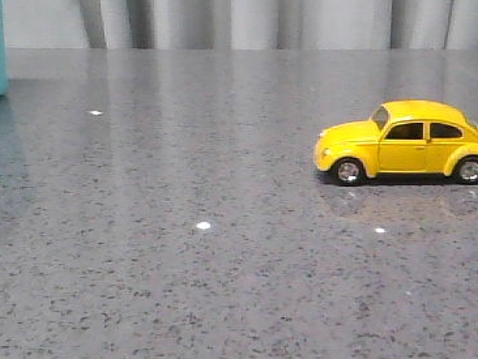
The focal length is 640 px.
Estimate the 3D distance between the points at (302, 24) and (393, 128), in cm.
48.5
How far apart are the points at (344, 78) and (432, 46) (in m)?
0.109
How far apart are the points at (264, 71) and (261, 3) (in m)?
0.077
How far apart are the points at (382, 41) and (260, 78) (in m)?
0.148
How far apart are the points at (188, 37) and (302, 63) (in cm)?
14.7
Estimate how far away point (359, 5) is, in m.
0.733
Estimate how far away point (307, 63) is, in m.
0.797
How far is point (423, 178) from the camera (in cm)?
36.0
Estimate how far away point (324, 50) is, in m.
0.769
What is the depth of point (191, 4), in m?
0.771
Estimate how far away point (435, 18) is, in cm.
73.7
